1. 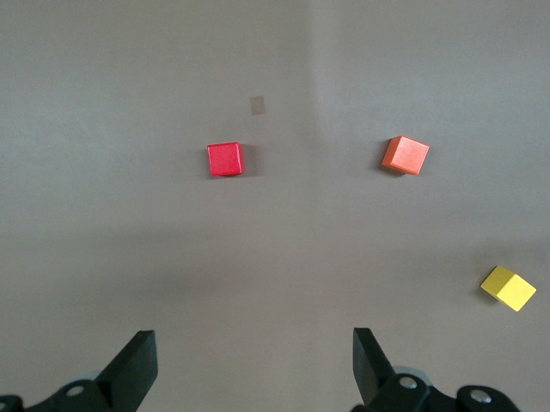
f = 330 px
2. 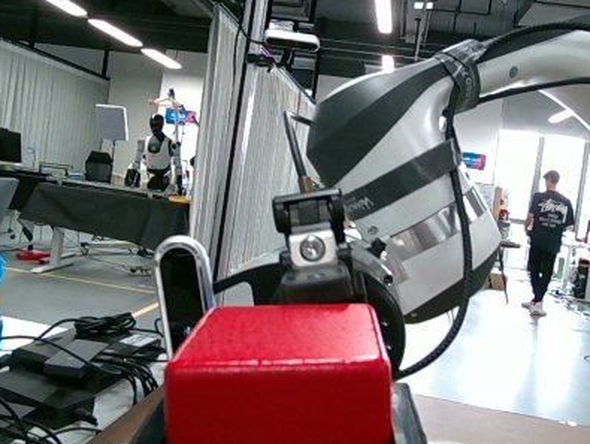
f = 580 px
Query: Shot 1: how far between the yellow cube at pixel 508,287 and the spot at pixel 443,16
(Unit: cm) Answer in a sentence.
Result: The real-world distance between the yellow cube at pixel 508,287 and the spot at pixel 443,16 is approximately 46.6 cm.
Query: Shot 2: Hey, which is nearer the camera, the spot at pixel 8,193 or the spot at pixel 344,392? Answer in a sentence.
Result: From the camera's viewpoint, the closer of the spot at pixel 8,193 and the spot at pixel 344,392 is the spot at pixel 344,392.
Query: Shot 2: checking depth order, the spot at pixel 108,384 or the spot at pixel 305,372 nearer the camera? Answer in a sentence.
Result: Comparing the spot at pixel 108,384 with the spot at pixel 305,372, the nearer to the camera is the spot at pixel 305,372.
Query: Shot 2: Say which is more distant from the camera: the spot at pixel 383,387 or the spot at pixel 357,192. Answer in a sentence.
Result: Depth comparison of the spot at pixel 383,387 and the spot at pixel 357,192: the farther is the spot at pixel 357,192.
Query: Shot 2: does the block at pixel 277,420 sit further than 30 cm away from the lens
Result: No.
